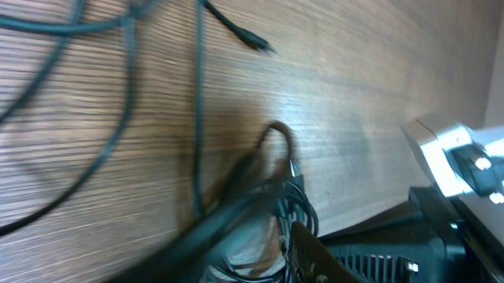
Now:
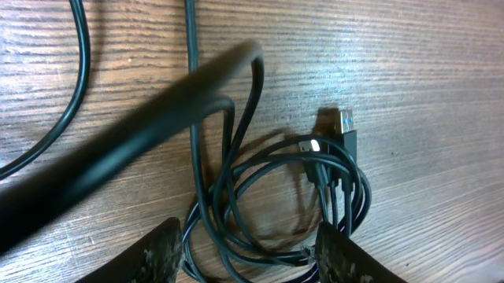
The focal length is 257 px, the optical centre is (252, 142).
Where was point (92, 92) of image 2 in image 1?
[121, 143]
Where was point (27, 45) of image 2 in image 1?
[80, 107]
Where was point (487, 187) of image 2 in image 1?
hidden
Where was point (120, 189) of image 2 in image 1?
[128, 224]
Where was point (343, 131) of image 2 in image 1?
[294, 175]
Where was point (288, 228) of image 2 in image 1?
[256, 258]
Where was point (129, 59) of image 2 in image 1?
[150, 119]
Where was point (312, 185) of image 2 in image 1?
[273, 218]
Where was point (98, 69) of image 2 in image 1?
[128, 126]
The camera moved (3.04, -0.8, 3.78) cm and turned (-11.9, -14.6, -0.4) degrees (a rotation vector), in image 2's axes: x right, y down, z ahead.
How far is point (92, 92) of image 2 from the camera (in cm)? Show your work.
Match in image 1: (121, 143)
Lens distortion: small
With the camera's turn undone = (121, 143) rotated by (11.9, 14.6, 0.4) degrees = (194, 90)
Disparity in x = 194 - 92 = 102 px
Pixels from centre = 194 - 252 = -58 px
Depth = (focal length × move right - pixels from centre × move ahead) / disparity = (257 × 3.04 - (-58) × 3.78) / 102 = (781.28 - (-219.24)) / 102 = 1000.52 / 102 = 9.8 cm
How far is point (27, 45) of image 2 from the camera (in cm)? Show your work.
Match in image 1: (80, 107)
Lens distortion: small
With the camera's turn undone = (80, 107) rotated by (11.9, 14.6, 0.4) degrees = (157, 57)
Disparity in x = 157 - 27 = 130 px
Pixels from centre = 157 - 252 = -95 px
Depth = (focal length × move right - pixels from centre × move ahead) / disparity = (257 × 3.04 - (-95) × 3.78) / 130 = (781.28 - (-359.1)) / 130 = 1140.38 / 130 = 8.8 cm
